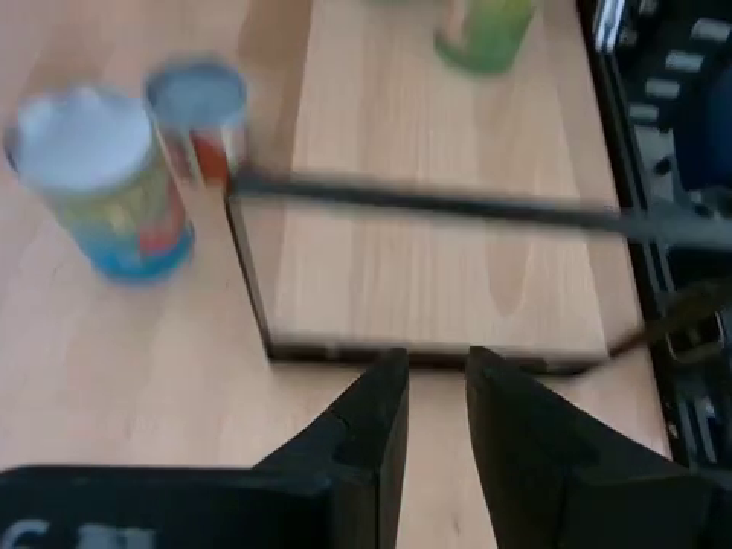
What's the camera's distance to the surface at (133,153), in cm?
25.1 cm.
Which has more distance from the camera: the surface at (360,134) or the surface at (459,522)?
The surface at (360,134).
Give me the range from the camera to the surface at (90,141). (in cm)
25.3 cm.
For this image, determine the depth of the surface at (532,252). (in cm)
31.1 cm.
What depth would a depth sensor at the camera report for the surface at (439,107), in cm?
36.0 cm.
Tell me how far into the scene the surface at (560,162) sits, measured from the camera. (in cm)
34.8 cm.
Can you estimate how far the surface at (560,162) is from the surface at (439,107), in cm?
9.6 cm.
